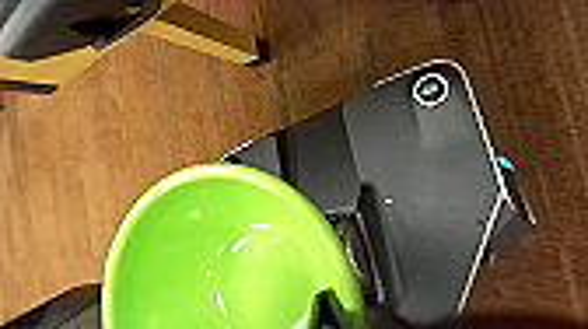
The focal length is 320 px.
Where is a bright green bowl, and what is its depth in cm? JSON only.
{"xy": [218, 253], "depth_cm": 17.1}
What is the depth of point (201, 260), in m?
0.167
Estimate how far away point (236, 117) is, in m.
1.216
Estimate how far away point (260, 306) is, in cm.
16.6
